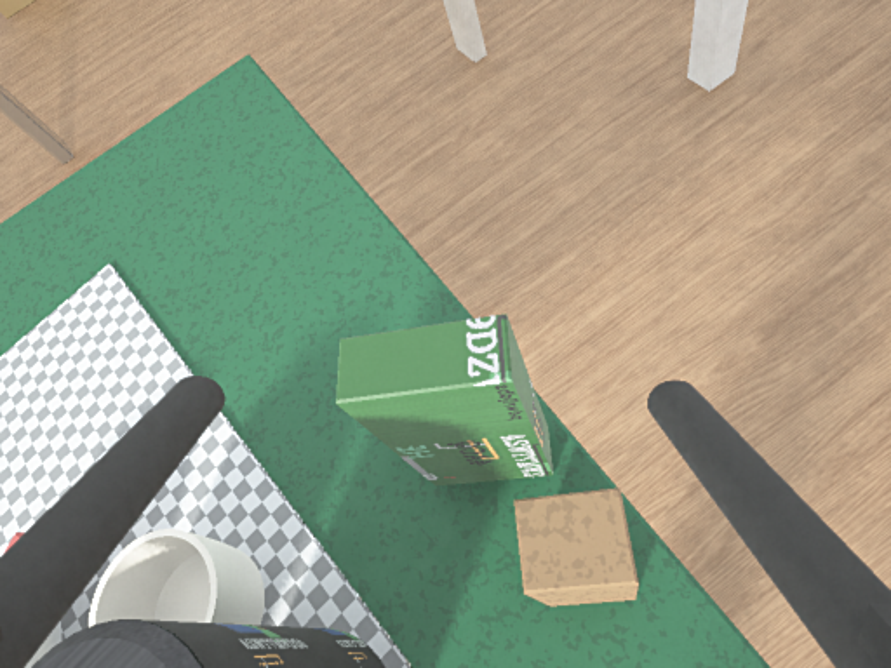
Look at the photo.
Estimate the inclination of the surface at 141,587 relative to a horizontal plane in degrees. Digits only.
88
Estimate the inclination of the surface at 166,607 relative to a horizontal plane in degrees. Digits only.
1
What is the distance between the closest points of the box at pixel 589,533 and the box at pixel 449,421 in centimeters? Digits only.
2.3
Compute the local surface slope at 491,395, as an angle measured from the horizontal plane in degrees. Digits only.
90
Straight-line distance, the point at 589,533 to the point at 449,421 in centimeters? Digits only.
5.3
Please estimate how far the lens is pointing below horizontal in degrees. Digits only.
59
